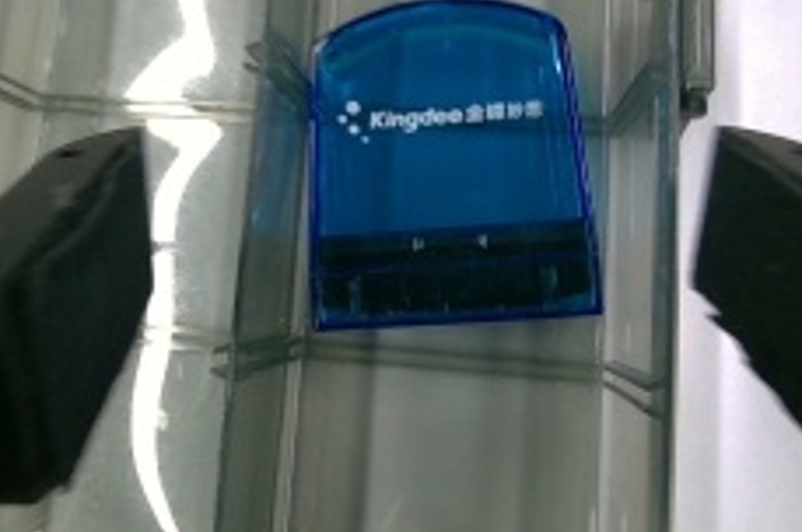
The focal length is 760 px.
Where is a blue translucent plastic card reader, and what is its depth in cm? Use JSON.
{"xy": [450, 166], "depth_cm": 13.4}
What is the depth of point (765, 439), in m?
0.141
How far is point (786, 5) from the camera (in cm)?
15.4
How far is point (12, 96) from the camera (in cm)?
16.2
